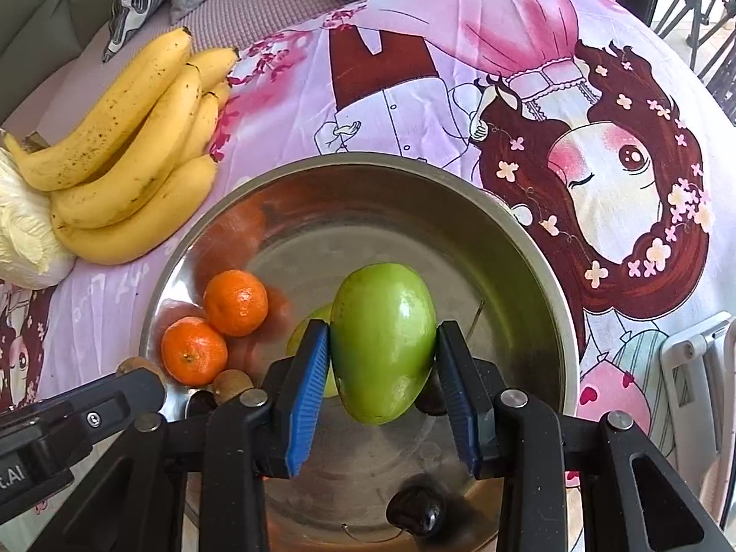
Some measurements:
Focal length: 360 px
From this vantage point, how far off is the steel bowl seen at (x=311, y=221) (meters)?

roughly 0.212 m

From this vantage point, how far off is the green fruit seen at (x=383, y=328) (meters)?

roughly 0.104 m

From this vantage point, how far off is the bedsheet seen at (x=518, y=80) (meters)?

roughly 0.222 m

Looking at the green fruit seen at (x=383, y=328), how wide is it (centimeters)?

roughly 3.2 cm

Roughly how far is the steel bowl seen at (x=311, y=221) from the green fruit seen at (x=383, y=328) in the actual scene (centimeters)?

roughly 12.1 cm

